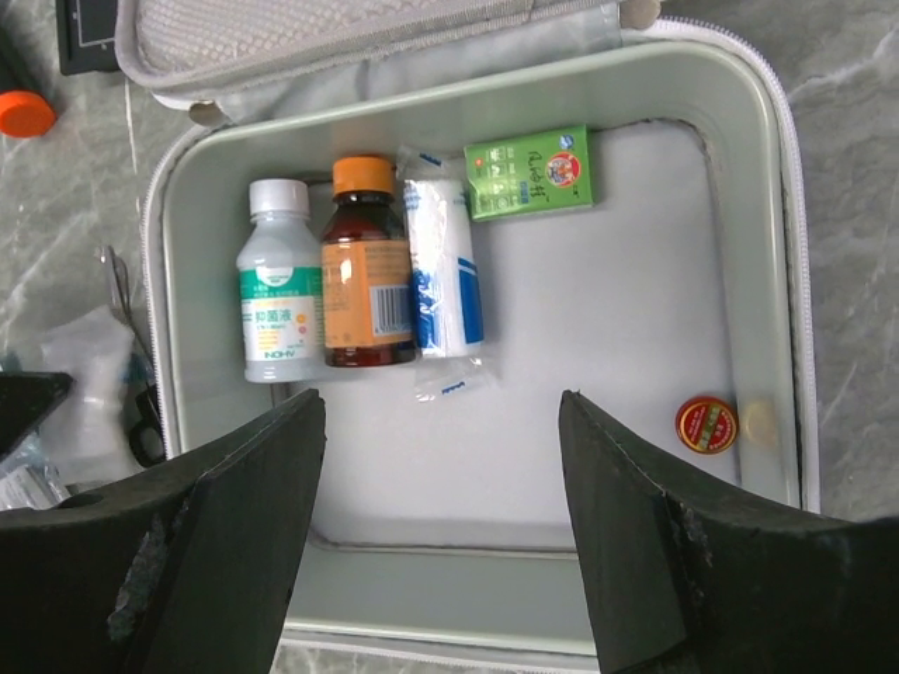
Prompt: How far ahead along the tool axis is the orange cap located at column 357, row 174 from the TCP?
Response: 14.1 centimetres.

Prompt: 31 centimetres forward along the gripper axis — would that still leave it short of the green box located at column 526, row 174? (Y/N)
Response: N.

Prompt: Where does the medicine kit sit laterally compared with the fingertips?
Response: Right 9.5 centimetres.

Prompt: distance from fingertips to the white bottle?
Response: 15.0 centimetres.

Prompt: Would a 3.9 centimetres advance of the TCP along its approach vector fall short of the medicine kit? (Y/N)
Response: Y.

Prompt: The orange cap located at column 357, row 174 is on the left or the right of the end effector?
Response: Left.

